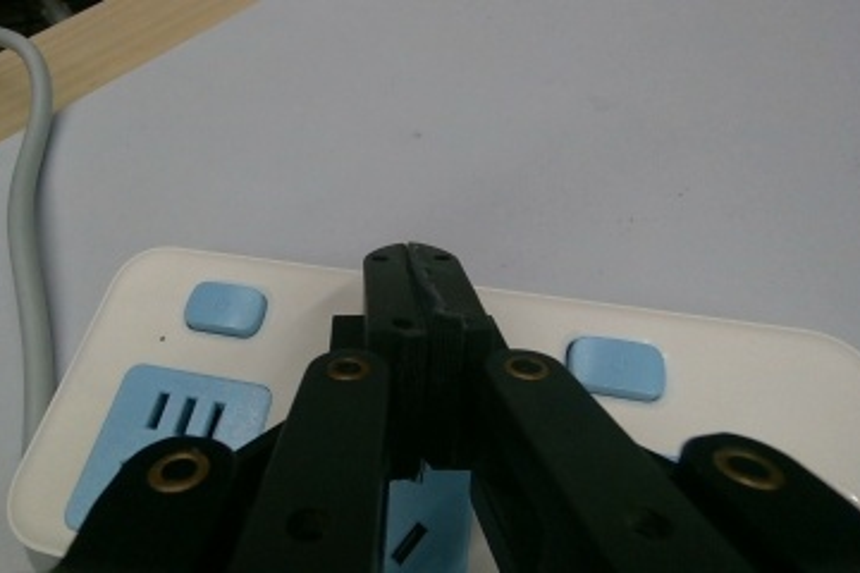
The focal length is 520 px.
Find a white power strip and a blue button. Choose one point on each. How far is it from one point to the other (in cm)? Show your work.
White power strip: at (765, 383), depth ~ 10.1 cm
Blue button: at (223, 311), depth ~ 11.7 cm
Difference across the image ~ 11.1 cm
Depth difference = 11.7 - 10.1 = 1.6 cm
Straight-line distance = sqrt(difference across the image**2 + depth difference**2) = sqrt(11.1**2 + 1.6**2) = 11.2 cm
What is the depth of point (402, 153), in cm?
17.8
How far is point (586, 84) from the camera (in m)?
0.186
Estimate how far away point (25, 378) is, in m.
0.142
